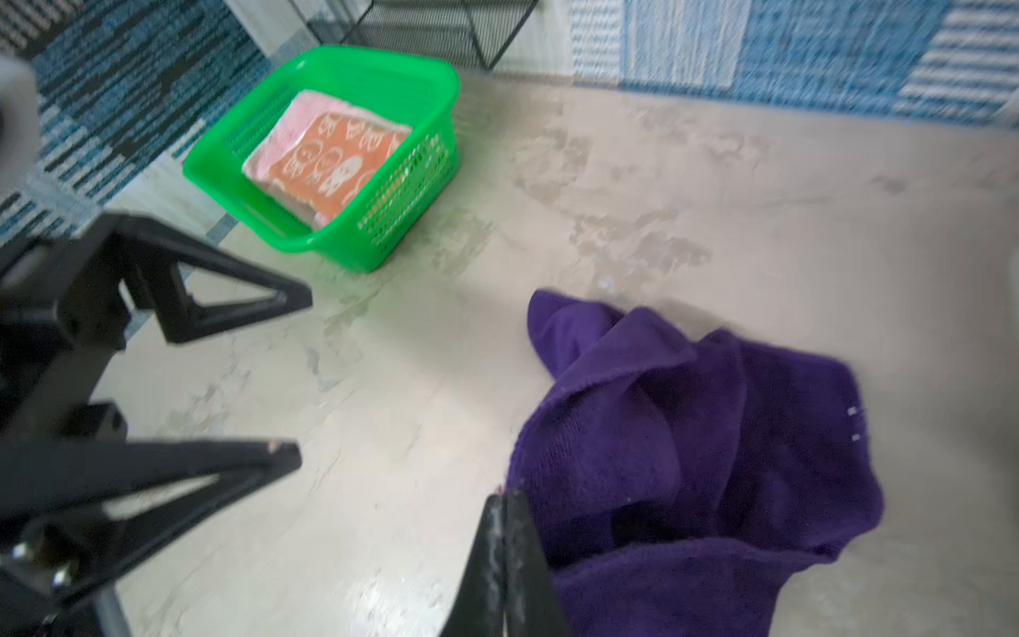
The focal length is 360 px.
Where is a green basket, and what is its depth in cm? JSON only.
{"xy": [408, 89], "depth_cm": 45.6}
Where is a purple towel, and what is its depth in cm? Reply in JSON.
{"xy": [762, 496], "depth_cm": 21.9}
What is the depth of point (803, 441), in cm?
23.1
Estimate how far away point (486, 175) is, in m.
0.445
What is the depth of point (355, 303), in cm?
41.2
